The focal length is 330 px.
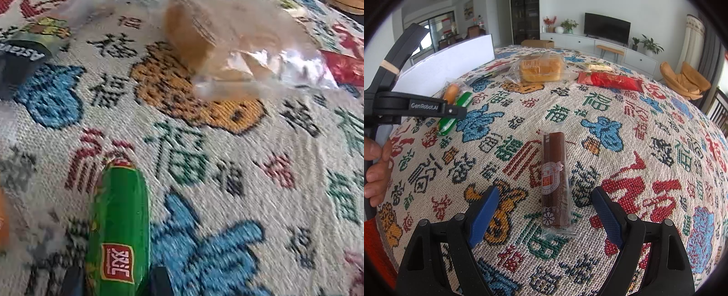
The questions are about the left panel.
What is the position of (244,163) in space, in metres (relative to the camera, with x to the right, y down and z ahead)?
(0.035, 0.008, 0.180)

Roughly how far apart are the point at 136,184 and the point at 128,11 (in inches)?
7.13

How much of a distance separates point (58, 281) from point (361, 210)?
0.187m

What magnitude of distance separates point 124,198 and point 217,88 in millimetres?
84

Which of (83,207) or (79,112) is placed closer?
(83,207)

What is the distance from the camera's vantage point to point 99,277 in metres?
0.099

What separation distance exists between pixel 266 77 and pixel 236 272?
0.109 metres

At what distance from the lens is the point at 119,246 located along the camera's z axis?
10.7cm

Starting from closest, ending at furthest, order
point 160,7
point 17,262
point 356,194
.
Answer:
point 17,262
point 356,194
point 160,7

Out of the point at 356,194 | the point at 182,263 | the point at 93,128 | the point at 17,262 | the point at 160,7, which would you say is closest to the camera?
the point at 17,262

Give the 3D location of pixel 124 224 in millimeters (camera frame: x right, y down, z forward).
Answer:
(-20, 27, 113)

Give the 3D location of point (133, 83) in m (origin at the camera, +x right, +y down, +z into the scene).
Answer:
(-0.028, -0.039, 0.194)

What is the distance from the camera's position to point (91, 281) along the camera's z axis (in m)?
0.099

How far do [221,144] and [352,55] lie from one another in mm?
293

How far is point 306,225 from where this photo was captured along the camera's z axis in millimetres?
169

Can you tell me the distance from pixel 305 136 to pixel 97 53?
0.486 ft

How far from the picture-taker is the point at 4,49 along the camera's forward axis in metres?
0.166

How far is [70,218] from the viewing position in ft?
0.427

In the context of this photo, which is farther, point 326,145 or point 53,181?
point 326,145

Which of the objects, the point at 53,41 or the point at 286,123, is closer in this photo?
the point at 53,41

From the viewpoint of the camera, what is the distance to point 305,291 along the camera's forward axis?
14.3cm

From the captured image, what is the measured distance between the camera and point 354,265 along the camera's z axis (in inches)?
6.42

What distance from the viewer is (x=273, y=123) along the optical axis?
0.211 meters
